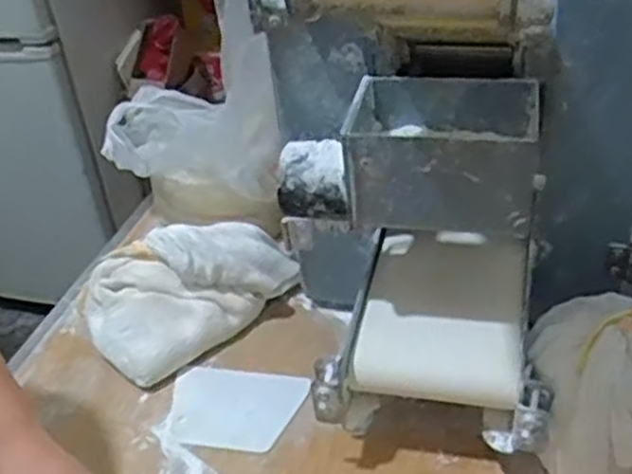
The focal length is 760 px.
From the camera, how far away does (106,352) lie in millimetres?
735

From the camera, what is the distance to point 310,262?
74.5cm

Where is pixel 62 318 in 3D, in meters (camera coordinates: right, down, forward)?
(-0.272, 0.087, 0.821)

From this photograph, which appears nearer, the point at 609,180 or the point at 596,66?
the point at 596,66

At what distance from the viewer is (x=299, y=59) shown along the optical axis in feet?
1.988

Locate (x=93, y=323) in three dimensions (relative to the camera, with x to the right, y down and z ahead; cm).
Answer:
(-21.9, 8.5, 75.4)

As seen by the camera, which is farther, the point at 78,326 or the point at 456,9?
the point at 78,326

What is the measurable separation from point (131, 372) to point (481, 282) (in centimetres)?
33.5

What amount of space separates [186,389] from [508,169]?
372mm

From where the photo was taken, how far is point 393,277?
693 millimetres

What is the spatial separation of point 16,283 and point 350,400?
4.860 ft

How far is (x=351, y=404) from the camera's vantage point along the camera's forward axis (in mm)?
609

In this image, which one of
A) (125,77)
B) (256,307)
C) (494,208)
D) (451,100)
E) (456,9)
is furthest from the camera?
(125,77)

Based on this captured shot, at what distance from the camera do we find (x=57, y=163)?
1.653 m

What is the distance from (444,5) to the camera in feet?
1.046

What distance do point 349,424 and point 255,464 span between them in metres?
0.095

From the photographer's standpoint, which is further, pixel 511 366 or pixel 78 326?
pixel 78 326

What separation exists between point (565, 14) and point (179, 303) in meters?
0.427

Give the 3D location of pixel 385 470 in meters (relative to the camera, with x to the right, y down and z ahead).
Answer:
(0.057, 0.192, 0.621)

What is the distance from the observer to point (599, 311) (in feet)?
1.907

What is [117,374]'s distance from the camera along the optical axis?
730 millimetres

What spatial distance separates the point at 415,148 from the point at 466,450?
27.1cm

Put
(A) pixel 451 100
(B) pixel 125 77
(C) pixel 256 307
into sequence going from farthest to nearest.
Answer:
(B) pixel 125 77 → (C) pixel 256 307 → (A) pixel 451 100
